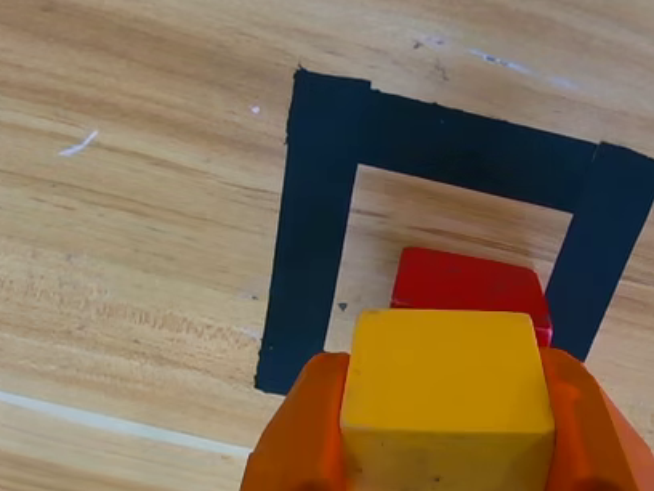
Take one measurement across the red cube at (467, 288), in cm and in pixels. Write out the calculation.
Physical size: about 4.1 cm
Opposite edges: (398, 271), (549, 310)
Apparent size = sqrt((549 - 398)^2 + (310 - 271)^2) = 156 px
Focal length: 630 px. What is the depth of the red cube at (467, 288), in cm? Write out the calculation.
Distance = focal length * physical size / apparent size = 630 * 4.1 / 156 = 16.6 cm
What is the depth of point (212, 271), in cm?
19.4
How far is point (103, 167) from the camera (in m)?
0.180
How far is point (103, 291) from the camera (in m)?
0.199
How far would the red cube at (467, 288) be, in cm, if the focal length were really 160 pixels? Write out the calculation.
Distance = focal length * physical size / apparent size = 160 * 4.1 / 156 = 4.2 cm
